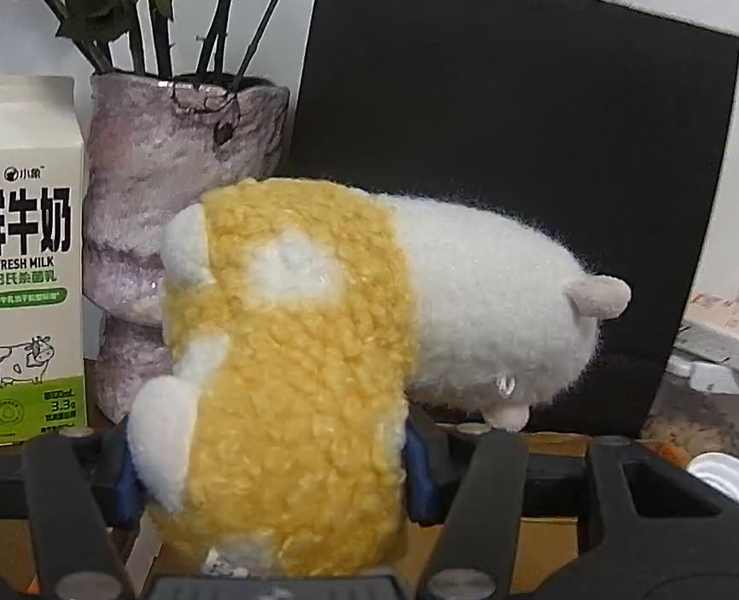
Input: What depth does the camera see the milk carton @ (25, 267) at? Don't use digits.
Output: Three hundred twenty-nine millimetres.
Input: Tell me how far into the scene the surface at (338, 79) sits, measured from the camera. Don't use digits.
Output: Three hundred thirty-six millimetres.
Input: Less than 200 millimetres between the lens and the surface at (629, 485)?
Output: Yes.
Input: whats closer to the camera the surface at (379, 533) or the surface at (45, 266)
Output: The surface at (379, 533).
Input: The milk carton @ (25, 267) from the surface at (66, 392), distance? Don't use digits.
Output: Ninety-one millimetres.
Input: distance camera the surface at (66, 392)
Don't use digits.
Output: Three hundred seventy-four millimetres.
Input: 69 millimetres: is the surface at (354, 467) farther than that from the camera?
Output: Yes.
